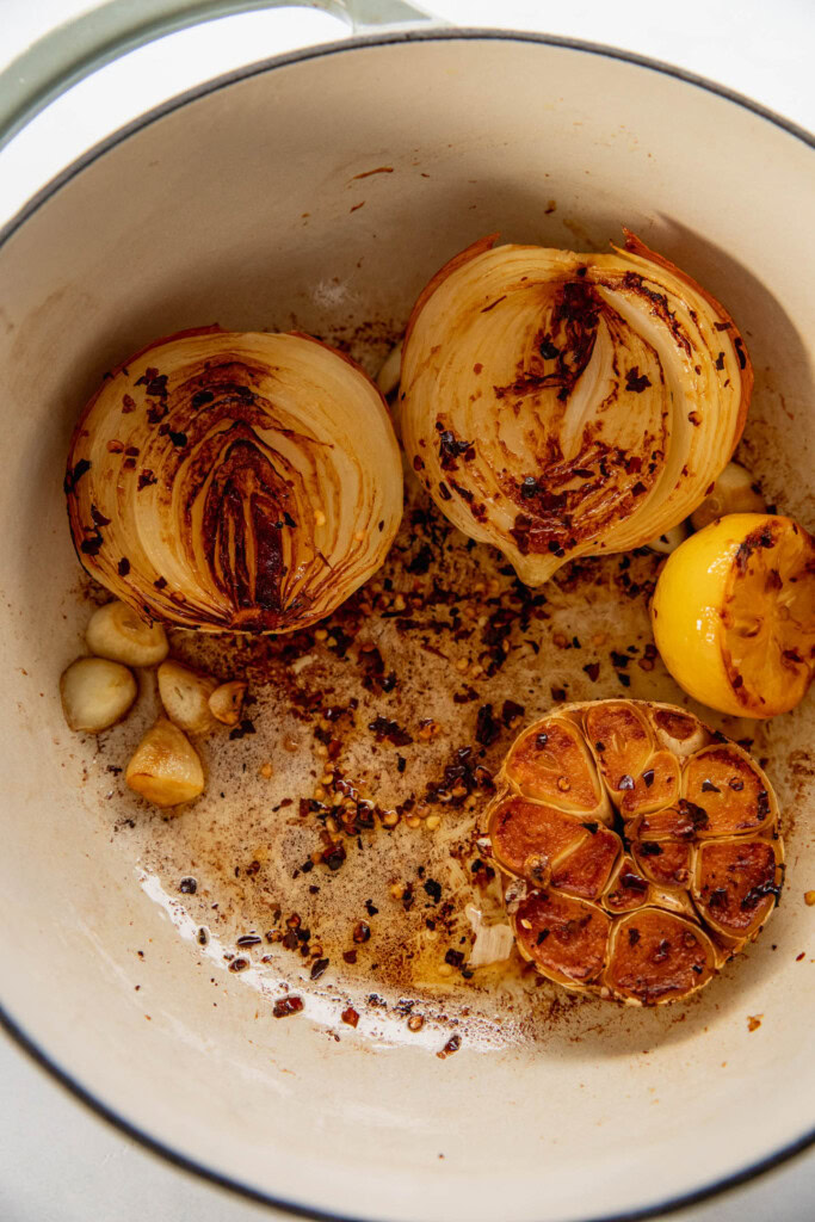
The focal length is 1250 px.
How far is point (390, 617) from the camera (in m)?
0.33
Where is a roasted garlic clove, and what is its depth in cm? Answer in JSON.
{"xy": [659, 957], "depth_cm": 29.4}
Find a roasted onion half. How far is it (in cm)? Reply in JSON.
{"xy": [568, 397], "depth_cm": 30.2}
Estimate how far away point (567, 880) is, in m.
0.30
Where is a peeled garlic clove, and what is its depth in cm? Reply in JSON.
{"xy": [165, 766], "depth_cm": 31.5}
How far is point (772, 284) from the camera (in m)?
0.29
